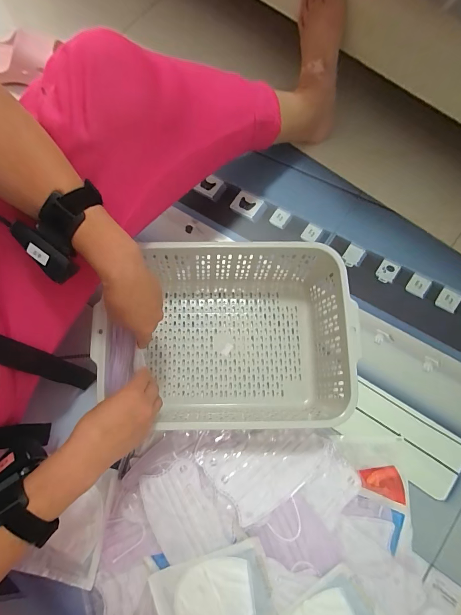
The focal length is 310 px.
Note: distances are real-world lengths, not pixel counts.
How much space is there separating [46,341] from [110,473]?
222 millimetres

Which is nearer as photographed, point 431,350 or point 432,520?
point 432,520

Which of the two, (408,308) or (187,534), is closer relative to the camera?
(187,534)

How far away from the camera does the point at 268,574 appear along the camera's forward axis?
0.390 m

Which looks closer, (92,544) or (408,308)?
(92,544)

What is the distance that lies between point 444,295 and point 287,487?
434 mm

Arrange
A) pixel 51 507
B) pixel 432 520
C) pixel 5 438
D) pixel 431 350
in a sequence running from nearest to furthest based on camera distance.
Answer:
1. pixel 51 507
2. pixel 5 438
3. pixel 432 520
4. pixel 431 350

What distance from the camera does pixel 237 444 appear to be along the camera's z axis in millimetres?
460

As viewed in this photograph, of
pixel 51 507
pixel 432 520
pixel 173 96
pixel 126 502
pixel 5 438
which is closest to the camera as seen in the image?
pixel 51 507

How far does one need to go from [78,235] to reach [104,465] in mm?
235

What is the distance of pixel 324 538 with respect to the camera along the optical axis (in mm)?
421

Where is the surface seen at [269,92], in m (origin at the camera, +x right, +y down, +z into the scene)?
(0.053, -0.321, 0.519)

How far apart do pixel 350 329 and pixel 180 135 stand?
1.110 ft

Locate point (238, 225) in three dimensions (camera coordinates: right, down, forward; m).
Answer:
(0.010, -0.148, 0.606)

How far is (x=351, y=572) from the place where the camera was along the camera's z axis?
0.402 meters

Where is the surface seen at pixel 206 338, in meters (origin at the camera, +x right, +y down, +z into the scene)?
(-0.045, 0.056, 0.527)

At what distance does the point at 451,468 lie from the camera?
1.650 ft

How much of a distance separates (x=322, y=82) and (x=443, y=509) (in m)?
0.722

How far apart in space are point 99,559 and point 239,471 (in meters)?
0.250

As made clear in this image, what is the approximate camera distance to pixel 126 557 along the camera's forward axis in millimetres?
408

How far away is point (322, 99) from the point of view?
0.578 meters

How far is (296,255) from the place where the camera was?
1.635ft

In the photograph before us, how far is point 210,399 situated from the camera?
496mm
